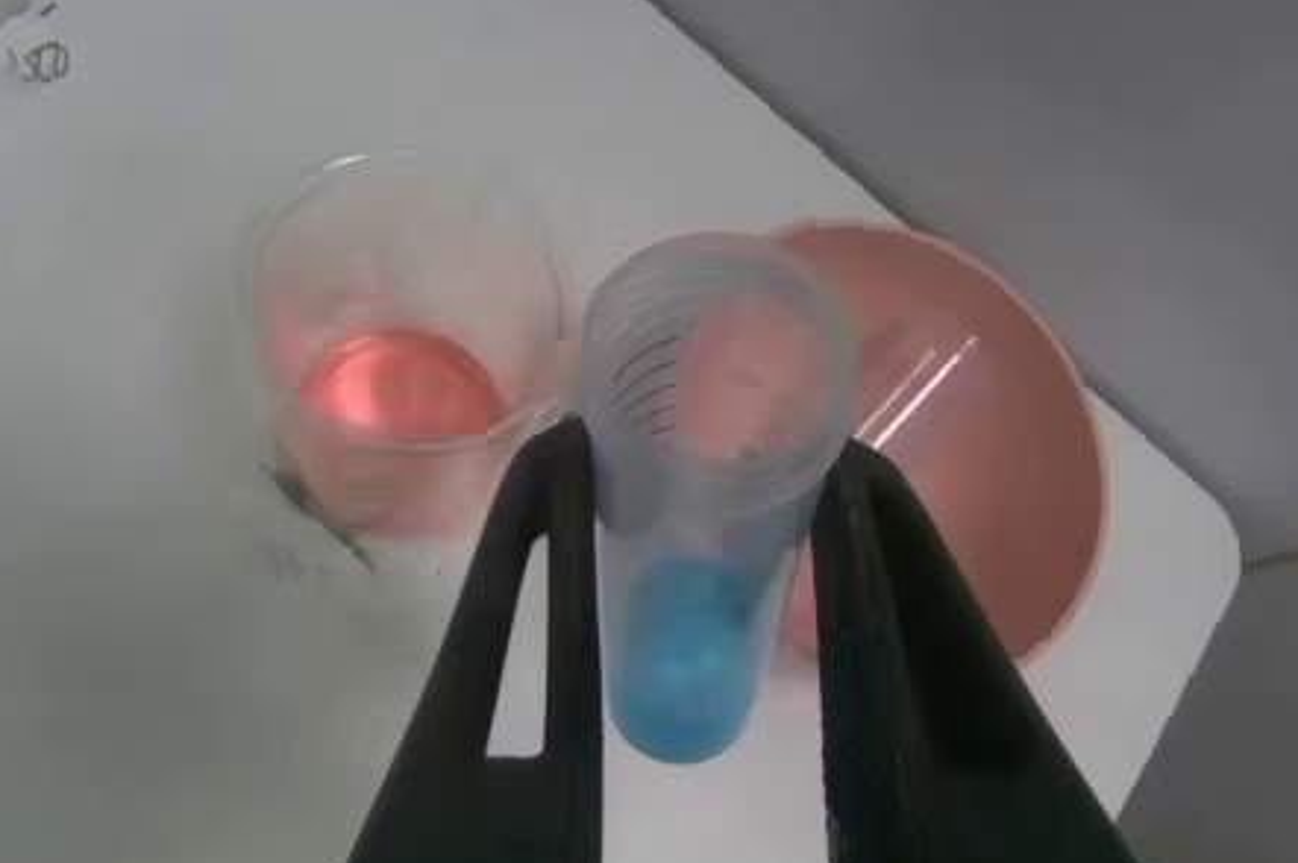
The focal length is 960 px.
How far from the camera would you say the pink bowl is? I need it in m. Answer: 0.337 meters
